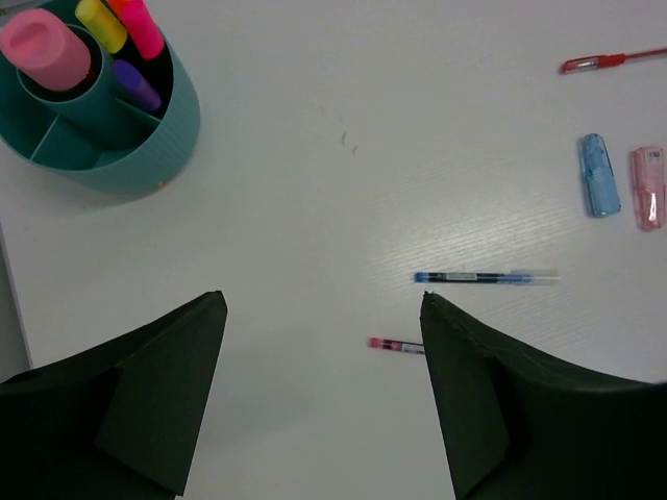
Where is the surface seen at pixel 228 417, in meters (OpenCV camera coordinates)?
(-0.102, 0.157, 0.381)

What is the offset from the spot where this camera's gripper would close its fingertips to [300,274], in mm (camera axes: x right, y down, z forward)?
(-29, 5, 249)

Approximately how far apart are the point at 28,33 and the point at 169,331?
26.9 cm

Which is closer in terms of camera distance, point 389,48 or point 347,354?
point 347,354

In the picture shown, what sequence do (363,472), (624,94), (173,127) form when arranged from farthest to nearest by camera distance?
(624,94), (363,472), (173,127)

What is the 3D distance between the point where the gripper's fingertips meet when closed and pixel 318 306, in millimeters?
248

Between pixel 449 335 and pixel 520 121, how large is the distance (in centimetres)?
38.1

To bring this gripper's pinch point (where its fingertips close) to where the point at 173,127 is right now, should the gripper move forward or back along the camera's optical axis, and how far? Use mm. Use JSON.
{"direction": "forward", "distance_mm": 182}

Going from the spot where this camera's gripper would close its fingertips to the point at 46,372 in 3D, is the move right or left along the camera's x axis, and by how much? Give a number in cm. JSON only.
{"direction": "left", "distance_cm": 4.9}

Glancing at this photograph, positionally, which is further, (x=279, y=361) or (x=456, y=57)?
(x=456, y=57)

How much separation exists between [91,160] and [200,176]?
96mm

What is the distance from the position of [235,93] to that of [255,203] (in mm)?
118

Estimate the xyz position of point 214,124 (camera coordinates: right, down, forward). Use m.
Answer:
(-0.125, -0.128, 0.413)

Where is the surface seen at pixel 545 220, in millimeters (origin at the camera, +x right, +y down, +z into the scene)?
(210, -30, 409)

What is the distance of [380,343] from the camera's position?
1.280 feet

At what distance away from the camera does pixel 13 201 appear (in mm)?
399

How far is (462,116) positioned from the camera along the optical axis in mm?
420

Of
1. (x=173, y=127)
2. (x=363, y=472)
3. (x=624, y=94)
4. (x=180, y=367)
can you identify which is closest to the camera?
(x=180, y=367)

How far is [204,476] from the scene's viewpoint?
37.5 cm

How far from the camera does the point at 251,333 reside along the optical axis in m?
0.390

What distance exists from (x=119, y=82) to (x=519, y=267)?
1.244ft

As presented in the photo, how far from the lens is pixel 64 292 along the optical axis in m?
0.391

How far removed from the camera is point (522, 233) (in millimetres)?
407

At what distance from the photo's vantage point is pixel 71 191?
402mm

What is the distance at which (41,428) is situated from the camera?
0.193 feet

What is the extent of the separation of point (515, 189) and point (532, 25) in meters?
0.182

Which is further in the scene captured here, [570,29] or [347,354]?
[570,29]
